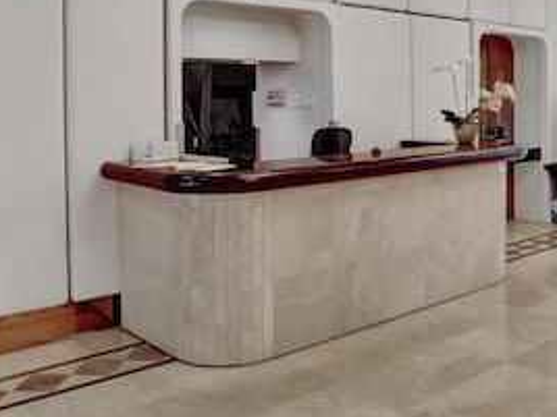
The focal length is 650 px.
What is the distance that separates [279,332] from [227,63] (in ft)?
9.25

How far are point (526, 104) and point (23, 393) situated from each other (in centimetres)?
688

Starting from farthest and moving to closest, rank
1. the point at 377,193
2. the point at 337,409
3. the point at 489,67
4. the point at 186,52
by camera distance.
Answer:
the point at 489,67, the point at 186,52, the point at 377,193, the point at 337,409

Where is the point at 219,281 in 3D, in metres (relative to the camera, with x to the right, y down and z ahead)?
(-0.34, 0.40, 3.93)

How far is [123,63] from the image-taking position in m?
4.64

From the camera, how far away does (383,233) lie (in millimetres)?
4622

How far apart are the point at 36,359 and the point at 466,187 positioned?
331 centimetres

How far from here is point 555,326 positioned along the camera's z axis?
4.51m

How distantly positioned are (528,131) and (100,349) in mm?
6171

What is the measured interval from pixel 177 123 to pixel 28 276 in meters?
1.48

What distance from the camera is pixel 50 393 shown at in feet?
12.5

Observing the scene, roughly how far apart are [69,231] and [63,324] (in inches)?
25.5

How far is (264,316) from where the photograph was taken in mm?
4068

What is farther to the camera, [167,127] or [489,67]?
[489,67]

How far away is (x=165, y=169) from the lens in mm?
4203

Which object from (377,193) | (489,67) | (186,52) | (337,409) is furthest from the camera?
(489,67)

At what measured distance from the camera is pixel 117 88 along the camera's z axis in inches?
183

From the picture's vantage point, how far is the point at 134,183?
14.2 ft

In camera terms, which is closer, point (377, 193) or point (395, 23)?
point (377, 193)

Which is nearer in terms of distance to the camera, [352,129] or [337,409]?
[337,409]

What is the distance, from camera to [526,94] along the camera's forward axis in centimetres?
830

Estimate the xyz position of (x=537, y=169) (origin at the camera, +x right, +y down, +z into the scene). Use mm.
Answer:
(3363, -528, 8305)

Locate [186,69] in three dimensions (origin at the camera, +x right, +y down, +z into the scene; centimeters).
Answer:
(-79, -122, 559)
